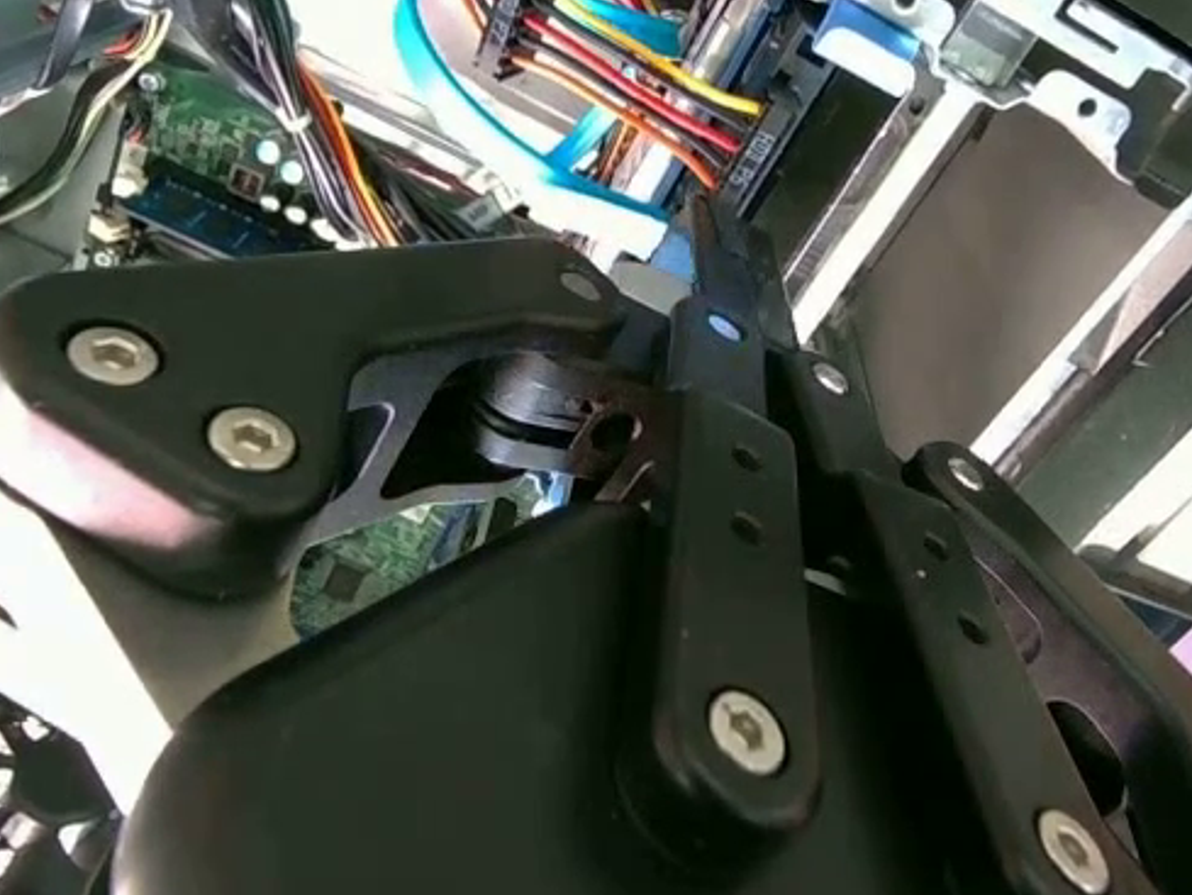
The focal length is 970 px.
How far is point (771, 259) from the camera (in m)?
0.15
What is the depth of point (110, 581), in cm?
6.9
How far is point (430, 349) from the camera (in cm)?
9.5
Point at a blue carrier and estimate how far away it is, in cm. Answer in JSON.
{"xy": [866, 20], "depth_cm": 15.4}
